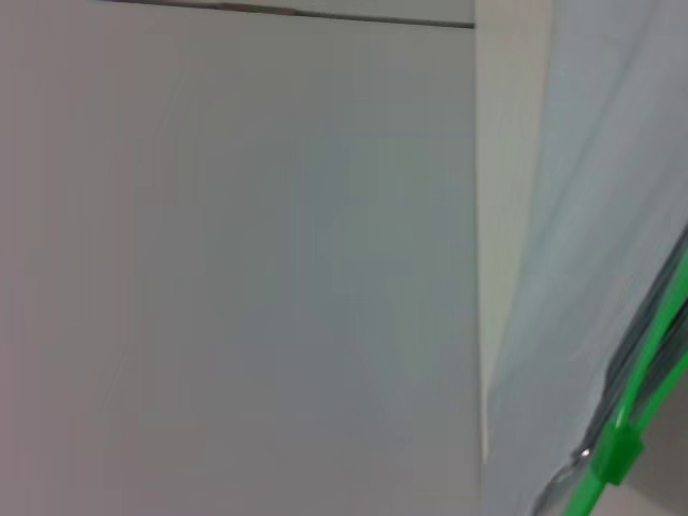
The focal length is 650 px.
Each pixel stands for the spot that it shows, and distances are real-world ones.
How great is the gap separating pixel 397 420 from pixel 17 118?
0.916 feet

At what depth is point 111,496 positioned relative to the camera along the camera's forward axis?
0.37 m

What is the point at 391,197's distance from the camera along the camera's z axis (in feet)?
1.32

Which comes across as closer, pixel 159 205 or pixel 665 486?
pixel 665 486

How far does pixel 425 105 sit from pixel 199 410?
0.23 metres

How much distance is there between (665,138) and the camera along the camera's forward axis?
0.25 metres

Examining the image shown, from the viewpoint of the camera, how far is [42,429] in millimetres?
362

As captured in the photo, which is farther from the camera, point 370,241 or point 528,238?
point 370,241

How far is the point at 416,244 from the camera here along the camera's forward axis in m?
0.40

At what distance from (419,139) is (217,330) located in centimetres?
16.9

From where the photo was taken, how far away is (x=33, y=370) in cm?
36.3

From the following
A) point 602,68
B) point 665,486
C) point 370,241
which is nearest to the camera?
point 665,486

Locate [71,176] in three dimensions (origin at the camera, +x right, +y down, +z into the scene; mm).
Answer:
(-149, -47, 372)

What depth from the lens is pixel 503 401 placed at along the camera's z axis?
1.239 ft

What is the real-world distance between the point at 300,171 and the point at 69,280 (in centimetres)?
14.5

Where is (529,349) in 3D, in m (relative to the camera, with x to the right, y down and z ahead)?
(0.102, 0.047, 0.348)

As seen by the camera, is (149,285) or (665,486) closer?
(665,486)

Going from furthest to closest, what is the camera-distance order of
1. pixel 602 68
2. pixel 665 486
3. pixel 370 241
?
pixel 370 241 → pixel 602 68 → pixel 665 486

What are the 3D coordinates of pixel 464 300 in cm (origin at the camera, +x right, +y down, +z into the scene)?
(8.0, 2.5, 40.9)

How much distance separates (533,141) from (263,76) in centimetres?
16.1

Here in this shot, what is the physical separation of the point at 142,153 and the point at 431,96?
0.18 m

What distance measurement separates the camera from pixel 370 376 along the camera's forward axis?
1.297 ft

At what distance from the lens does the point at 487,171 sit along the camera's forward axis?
1.309 ft
